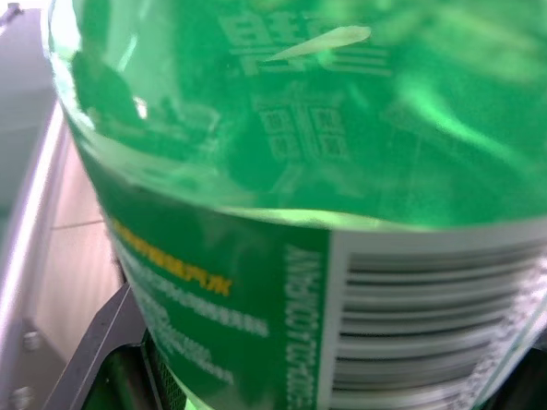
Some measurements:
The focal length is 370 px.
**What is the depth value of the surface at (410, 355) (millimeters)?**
47 mm

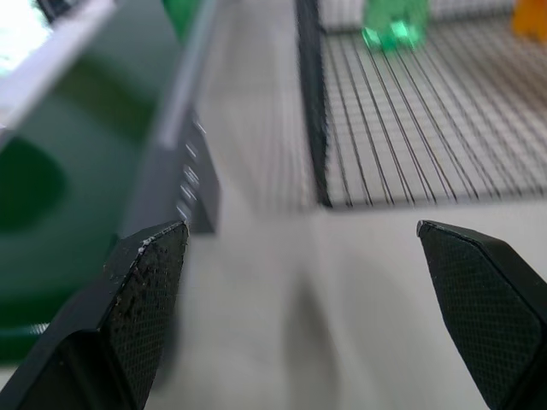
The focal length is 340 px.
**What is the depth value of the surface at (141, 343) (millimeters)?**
69 mm

